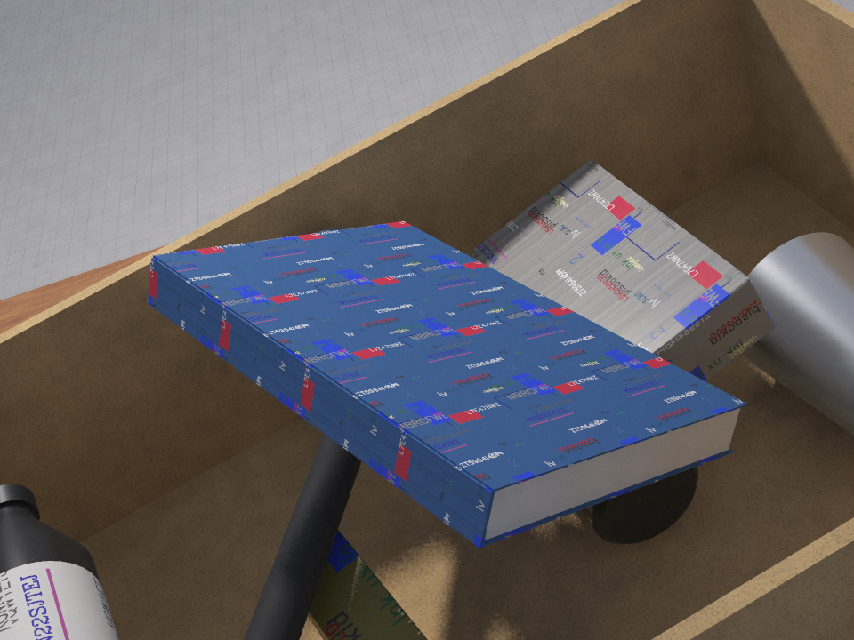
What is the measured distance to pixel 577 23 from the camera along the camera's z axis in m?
2.789

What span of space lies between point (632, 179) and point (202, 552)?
374 mm

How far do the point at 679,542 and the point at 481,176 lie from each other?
0.859 feet

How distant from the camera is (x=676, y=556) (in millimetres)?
714

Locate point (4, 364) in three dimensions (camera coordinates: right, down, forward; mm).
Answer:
(-246, 26, 763)

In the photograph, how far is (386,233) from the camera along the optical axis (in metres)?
0.735

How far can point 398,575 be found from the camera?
30.02 inches

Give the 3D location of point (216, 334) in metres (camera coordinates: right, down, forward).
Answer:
(-0.099, 0.007, 0.616)

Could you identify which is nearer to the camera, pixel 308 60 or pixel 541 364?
pixel 541 364

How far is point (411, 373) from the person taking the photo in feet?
1.880

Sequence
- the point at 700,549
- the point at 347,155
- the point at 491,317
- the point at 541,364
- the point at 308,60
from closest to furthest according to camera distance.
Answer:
the point at 541,364 → the point at 491,317 → the point at 700,549 → the point at 347,155 → the point at 308,60

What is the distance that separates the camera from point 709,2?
82.7cm

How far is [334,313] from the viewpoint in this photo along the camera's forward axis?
2.034 feet

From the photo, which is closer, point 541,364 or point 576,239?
point 541,364

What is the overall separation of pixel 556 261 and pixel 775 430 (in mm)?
160

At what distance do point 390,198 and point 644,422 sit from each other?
0.970ft

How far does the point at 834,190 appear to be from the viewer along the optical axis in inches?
33.13
